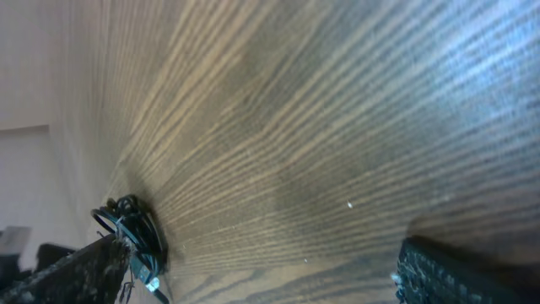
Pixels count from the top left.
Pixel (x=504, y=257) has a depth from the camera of 0.08 m.
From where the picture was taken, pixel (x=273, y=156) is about 0.14 m away.
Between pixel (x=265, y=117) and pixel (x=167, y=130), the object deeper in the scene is pixel (x=167, y=130).
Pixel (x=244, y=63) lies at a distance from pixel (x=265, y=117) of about 0.03 m.
